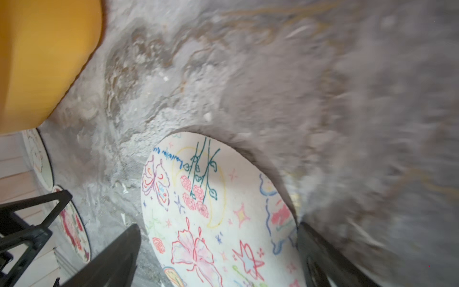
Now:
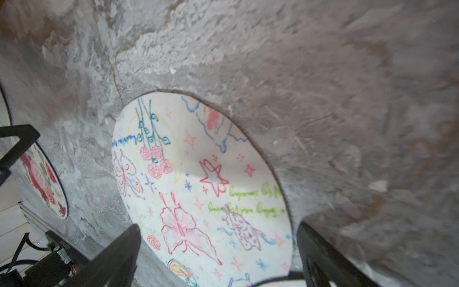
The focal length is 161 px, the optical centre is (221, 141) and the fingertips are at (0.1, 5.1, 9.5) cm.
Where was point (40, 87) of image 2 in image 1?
[74, 159]
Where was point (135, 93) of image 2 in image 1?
[133, 168]
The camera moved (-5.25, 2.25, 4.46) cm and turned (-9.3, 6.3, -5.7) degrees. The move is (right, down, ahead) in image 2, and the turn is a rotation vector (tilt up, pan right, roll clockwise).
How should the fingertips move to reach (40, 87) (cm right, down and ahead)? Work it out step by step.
Same point in image 1: (74, 159)
Lens distortion: small, but non-square pixels can throw off triangulation
Depth by eye ≈ 19.1 cm
Right of the camera ≈ -21.6 cm
Down from the camera ≈ -6.0 cm
From the fingertips = (right, down, depth) - fingertips = (-21.6, -6.0, 19.1) - (0.1, 5.1, 9.5) = (-21.7, -11.1, 9.6) cm
Would the fingertips close on that exact spot? no
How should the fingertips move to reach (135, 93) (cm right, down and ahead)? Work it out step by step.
Same point in image 1: (133, 168)
Lens distortion: small, but non-square pixels can throw off triangulation
Depth by eye ≈ 12.3 cm
Right of the camera ≈ -6.6 cm
Down from the camera ≈ -3.4 cm
From the fingertips = (right, down, depth) - fingertips = (-6.6, -3.4, 12.3) - (0.1, 5.1, 9.5) = (-6.7, -8.5, 2.8) cm
Would the fingertips close on that exact spot? no
